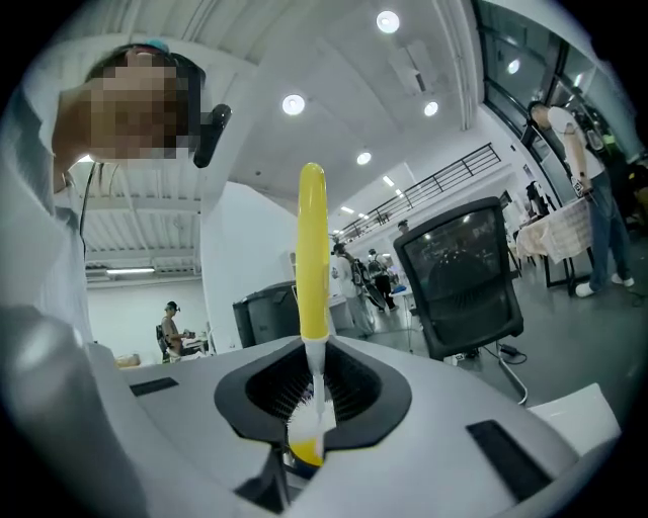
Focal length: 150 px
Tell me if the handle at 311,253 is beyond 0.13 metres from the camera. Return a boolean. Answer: False
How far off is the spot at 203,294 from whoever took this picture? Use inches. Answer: 134.3 inches.
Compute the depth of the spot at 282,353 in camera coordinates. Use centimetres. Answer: 7.9 centimetres.
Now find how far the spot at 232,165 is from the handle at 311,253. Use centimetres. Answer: 188.4 centimetres.
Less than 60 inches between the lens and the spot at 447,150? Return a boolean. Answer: False
